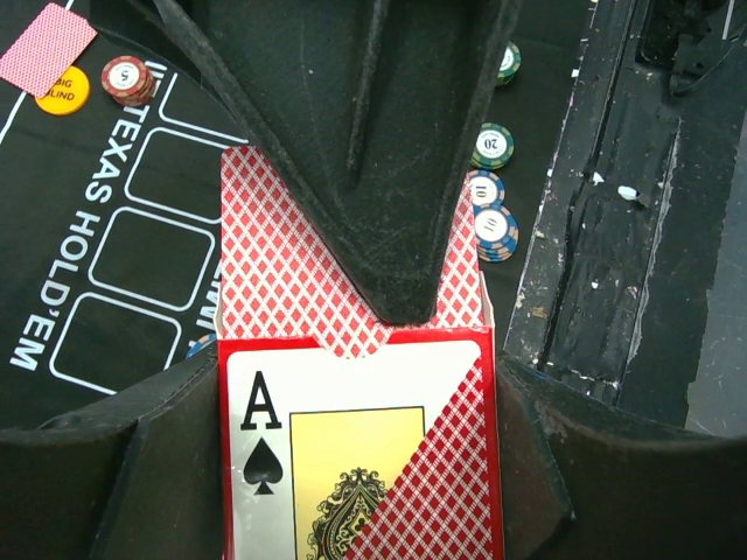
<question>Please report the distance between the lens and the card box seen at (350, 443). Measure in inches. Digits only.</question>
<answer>4.0</answer>
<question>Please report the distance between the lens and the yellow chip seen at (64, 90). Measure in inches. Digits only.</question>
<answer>16.2</answer>
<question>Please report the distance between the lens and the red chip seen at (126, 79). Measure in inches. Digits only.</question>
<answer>15.7</answer>
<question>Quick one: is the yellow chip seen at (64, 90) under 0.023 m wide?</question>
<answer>Nope.</answer>
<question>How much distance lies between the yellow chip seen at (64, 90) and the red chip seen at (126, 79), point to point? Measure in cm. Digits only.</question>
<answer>6.4</answer>
